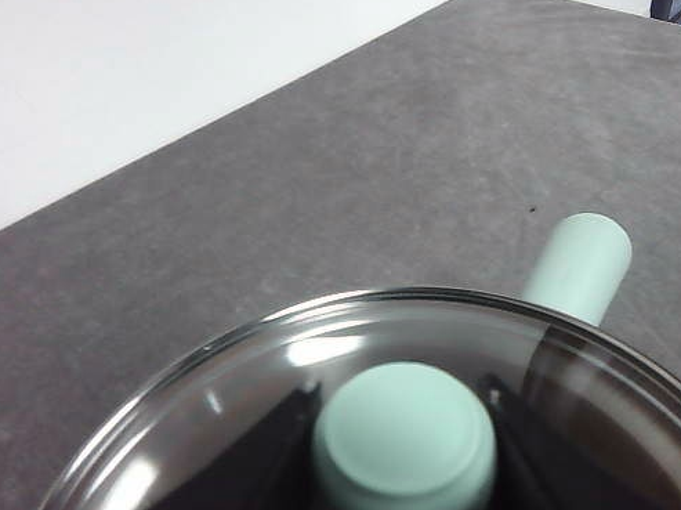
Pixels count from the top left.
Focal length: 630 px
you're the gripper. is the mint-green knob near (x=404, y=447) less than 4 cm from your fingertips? Yes
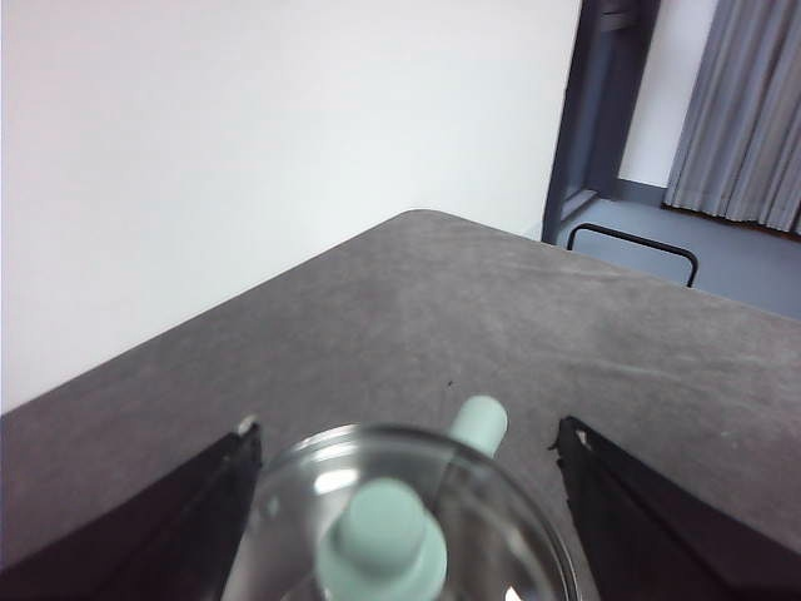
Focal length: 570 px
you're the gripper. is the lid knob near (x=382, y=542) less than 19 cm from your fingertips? Yes
